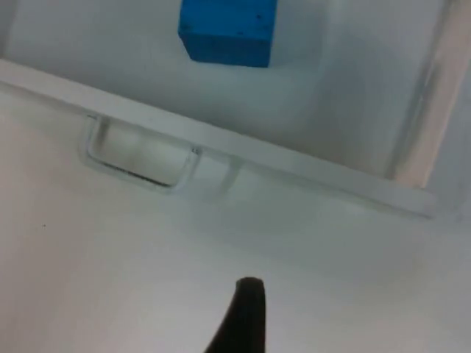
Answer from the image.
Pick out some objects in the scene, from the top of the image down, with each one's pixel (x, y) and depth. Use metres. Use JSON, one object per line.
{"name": "blue block", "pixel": [237, 32], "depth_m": 0.251}
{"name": "white drawer", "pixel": [358, 98], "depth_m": 0.300}

